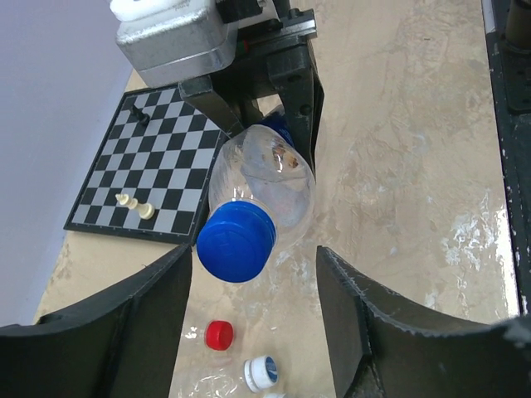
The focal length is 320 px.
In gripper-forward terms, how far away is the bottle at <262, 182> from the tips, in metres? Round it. about 0.04m
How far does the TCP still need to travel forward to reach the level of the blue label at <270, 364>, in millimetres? about 15mm
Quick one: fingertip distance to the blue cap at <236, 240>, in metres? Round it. about 0.02m
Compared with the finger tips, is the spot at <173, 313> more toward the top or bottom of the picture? bottom
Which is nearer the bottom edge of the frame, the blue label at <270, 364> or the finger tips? the blue label at <270, 364>
